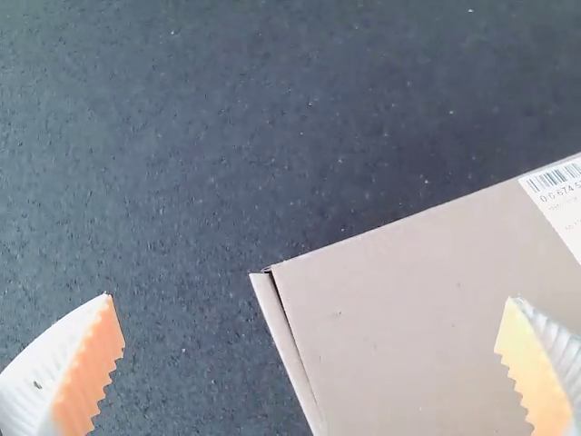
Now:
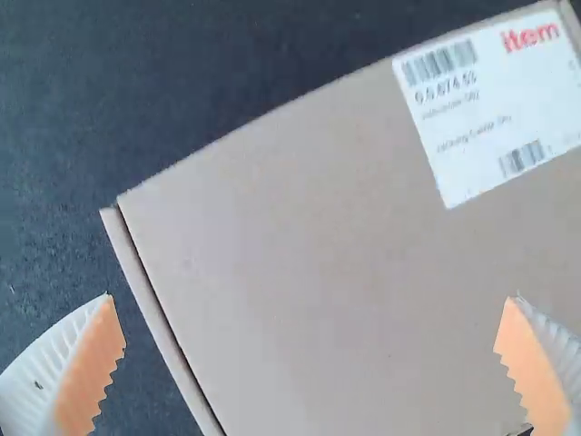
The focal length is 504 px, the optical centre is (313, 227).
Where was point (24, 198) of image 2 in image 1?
[105, 231]
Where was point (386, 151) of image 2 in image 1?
[513, 245]
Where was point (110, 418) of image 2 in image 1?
out of view
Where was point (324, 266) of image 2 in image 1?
[455, 339]
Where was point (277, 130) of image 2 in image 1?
[429, 219]
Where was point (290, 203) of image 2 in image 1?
[434, 285]
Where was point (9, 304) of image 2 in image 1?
hidden
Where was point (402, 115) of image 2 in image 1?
[528, 215]
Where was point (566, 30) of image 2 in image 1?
out of view
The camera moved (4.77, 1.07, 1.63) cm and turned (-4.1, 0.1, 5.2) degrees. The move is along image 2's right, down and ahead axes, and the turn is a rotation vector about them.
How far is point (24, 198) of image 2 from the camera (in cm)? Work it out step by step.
Match in image 1: (105, 231)
Lens distortion: too large to triangulate
Estimated depth ≈ 23.4 cm
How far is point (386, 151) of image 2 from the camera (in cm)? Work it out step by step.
Match in image 1: (513, 245)
Lens distortion: too large to triangulate
Estimated depth ≈ 14.6 cm
